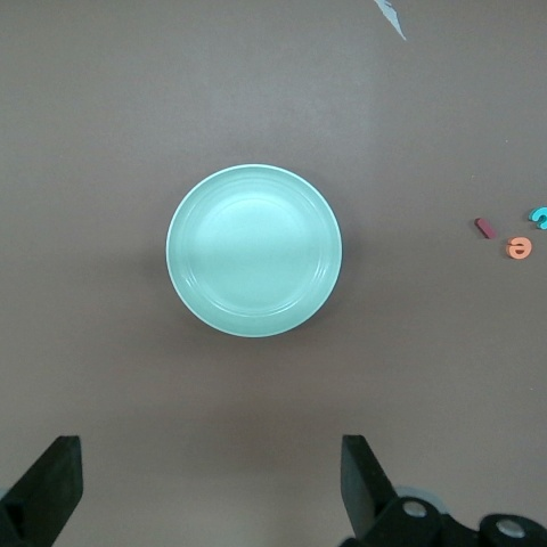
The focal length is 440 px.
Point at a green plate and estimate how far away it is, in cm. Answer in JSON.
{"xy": [253, 242], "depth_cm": 51.3}
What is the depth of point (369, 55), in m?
0.470
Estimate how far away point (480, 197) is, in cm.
49.8
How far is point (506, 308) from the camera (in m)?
0.525
